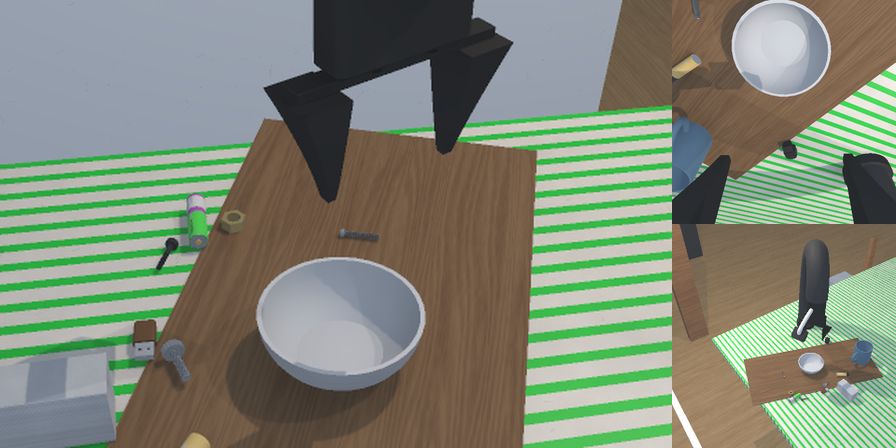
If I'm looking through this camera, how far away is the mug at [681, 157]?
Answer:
Approximately 27 centimetres
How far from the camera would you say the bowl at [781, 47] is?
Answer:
Approximately 23 centimetres
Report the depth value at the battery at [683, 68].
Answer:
Approximately 25 centimetres
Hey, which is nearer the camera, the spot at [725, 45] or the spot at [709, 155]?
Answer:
The spot at [725, 45]
